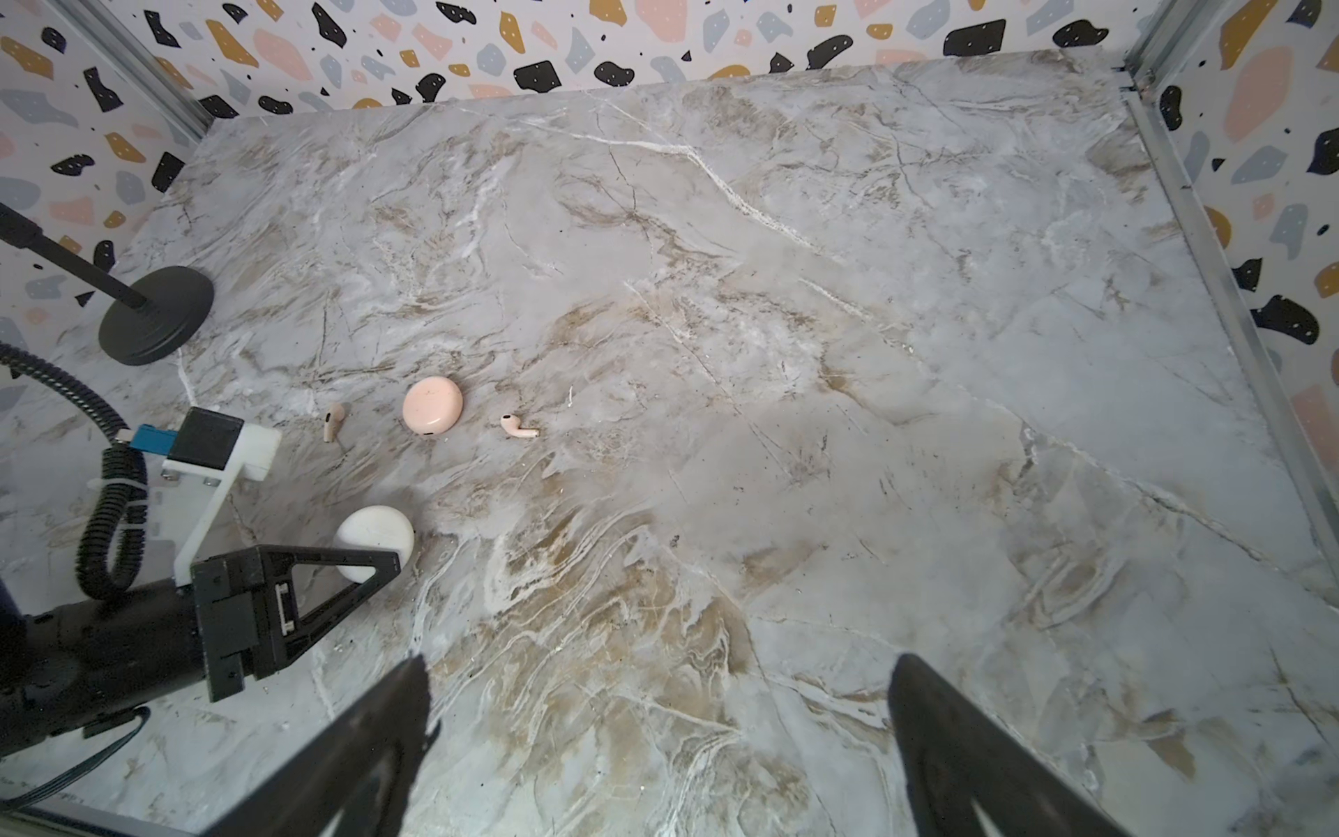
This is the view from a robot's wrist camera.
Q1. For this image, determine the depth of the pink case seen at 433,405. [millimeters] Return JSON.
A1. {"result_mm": 391}

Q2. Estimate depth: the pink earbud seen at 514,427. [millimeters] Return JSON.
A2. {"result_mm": 388}

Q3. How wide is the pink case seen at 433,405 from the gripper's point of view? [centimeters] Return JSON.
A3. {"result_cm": 5.1}

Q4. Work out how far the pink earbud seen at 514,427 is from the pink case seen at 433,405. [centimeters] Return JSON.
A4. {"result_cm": 7.1}

